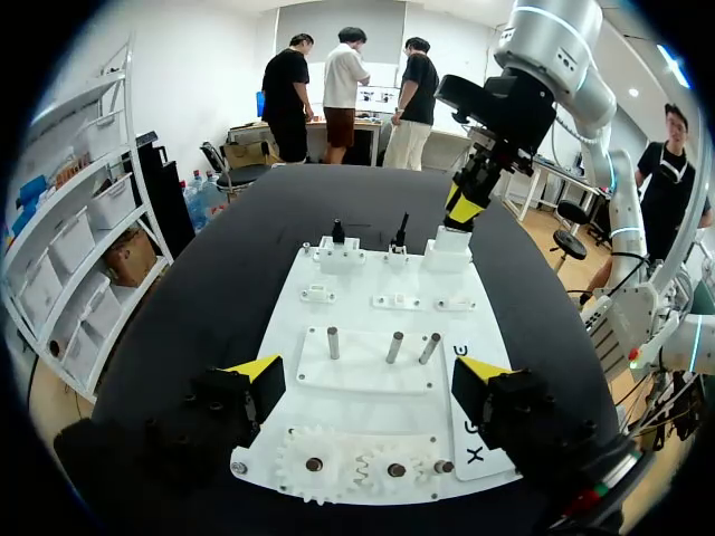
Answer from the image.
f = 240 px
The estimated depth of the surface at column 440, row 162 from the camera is 239.2 centimetres.
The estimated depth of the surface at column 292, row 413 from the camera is 15.9 centimetres.
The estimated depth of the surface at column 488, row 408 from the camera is 6.8 centimetres.
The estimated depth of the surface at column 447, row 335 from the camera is 23.0 centimetres.
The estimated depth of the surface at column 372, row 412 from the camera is 16.7 centimetres.
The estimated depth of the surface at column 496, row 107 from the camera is 14.6 centimetres.
